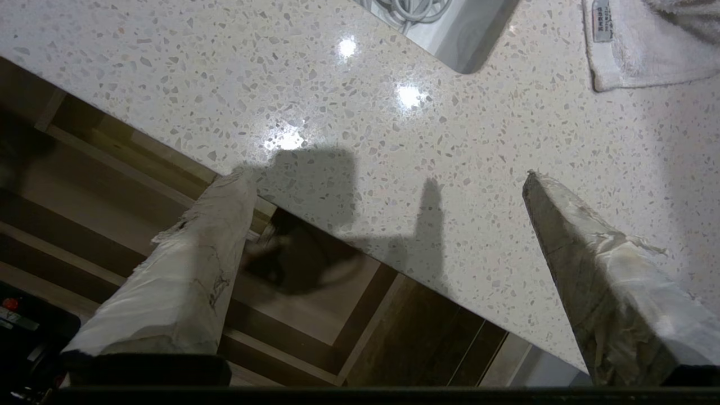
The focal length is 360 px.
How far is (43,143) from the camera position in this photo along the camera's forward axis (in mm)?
644

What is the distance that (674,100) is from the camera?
0.804ft

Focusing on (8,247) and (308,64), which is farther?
(8,247)

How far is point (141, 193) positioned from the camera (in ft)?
2.245

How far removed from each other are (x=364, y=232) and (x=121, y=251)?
64.0cm

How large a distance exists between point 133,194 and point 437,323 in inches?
24.38

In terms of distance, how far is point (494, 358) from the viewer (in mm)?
517

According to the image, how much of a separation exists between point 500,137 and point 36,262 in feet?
2.189

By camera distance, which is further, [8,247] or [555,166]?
[8,247]

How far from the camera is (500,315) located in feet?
0.771

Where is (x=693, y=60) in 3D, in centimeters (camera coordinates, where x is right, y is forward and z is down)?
(22.4, 24.0, -9.3)

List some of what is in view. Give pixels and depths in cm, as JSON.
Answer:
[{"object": "drawer", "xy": [292, 315], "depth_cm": 75.0}]

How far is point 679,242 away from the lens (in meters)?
0.255

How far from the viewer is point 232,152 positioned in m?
0.198

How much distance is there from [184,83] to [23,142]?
2.220 feet

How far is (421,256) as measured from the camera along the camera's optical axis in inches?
8.75

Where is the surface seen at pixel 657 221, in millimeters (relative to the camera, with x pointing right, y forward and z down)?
(209, 250, 16)
